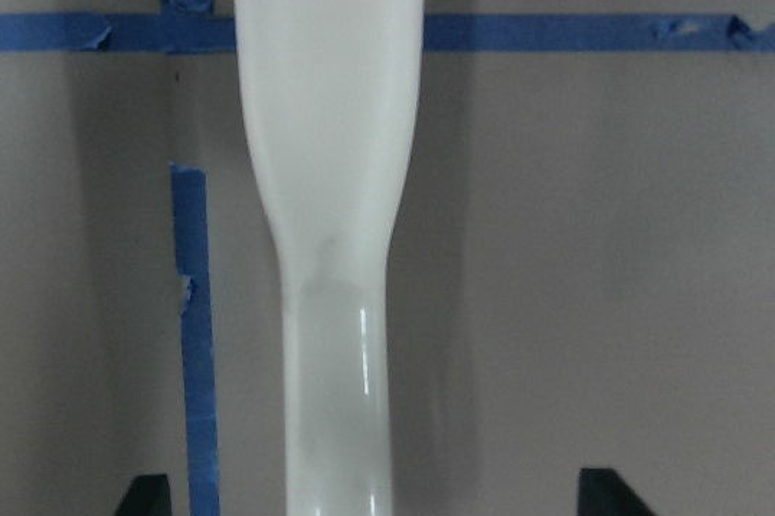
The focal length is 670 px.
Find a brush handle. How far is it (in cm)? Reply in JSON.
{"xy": [337, 443], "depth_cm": 15.3}
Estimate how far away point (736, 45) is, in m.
0.186
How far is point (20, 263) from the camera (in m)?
0.201
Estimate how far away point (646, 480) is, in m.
0.225
